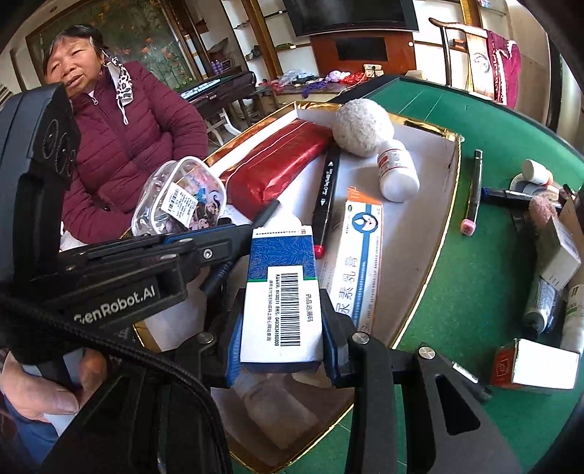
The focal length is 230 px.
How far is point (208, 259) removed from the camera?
0.11 metres

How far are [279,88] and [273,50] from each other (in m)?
0.54

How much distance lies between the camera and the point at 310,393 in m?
0.10

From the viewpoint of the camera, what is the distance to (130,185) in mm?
454

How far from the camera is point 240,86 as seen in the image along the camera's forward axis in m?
1.30

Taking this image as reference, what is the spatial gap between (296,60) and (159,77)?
162.5 centimetres

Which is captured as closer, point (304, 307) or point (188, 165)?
point (304, 307)

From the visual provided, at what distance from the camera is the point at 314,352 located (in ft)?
0.26

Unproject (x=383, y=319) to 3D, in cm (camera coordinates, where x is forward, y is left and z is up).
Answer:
(12.0, -6.3, -4.9)

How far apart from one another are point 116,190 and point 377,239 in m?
0.56

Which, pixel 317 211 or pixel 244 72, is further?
pixel 244 72

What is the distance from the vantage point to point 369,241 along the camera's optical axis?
0.14 metres

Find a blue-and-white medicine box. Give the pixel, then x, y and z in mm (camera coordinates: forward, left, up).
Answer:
(281, 292), at (97, -1, -23)

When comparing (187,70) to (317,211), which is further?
(187,70)

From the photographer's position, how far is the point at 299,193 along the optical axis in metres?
0.20

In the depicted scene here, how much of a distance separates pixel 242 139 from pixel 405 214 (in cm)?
18.9

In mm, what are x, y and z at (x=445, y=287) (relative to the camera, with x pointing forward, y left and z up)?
(120, -112, -32)

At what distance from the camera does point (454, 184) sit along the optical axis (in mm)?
131
